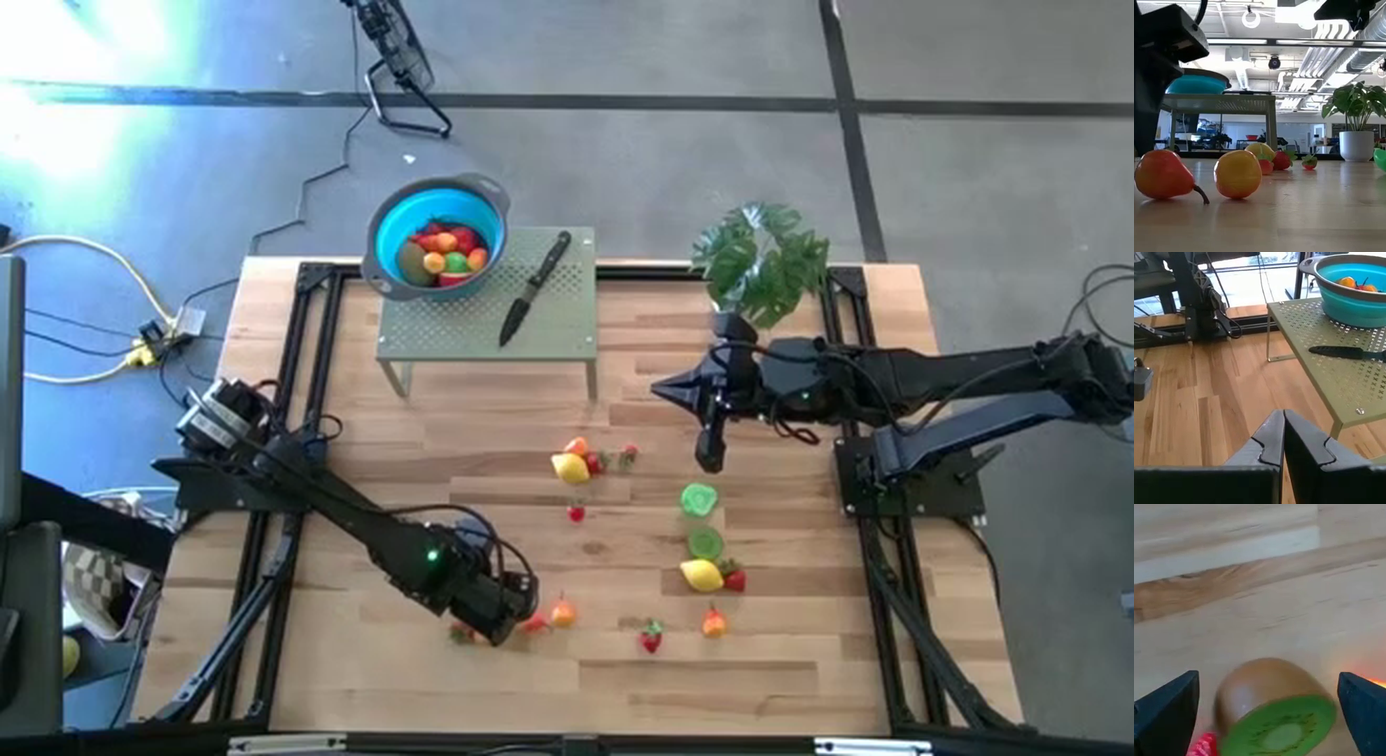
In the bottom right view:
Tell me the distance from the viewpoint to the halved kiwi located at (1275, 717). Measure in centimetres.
8.6 centimetres
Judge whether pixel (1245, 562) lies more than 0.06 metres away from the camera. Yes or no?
Yes
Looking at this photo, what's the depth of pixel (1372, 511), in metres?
0.120 metres
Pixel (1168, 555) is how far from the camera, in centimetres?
10.1 centimetres
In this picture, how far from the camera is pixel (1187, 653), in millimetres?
113 millimetres
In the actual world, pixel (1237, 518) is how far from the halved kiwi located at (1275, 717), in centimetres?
7.7 centimetres
